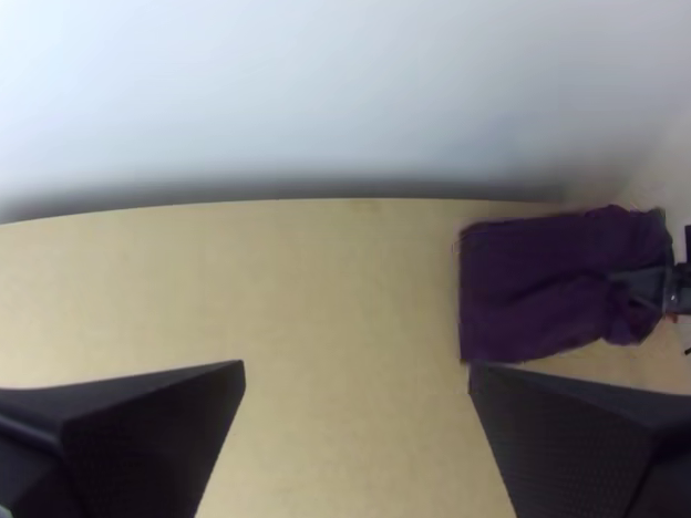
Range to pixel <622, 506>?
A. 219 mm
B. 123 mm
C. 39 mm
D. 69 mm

C

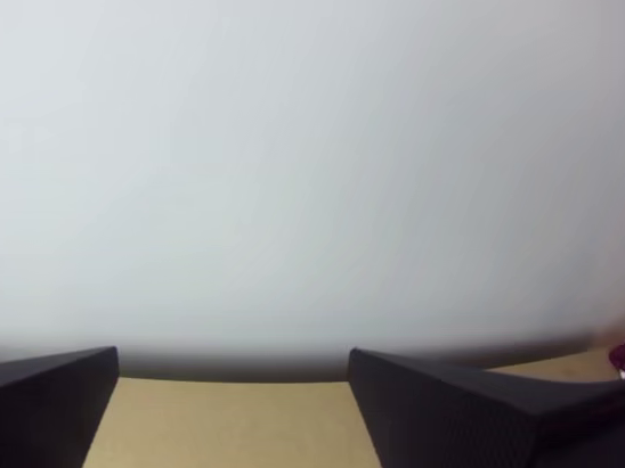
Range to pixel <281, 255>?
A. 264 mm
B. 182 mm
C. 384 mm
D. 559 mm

D

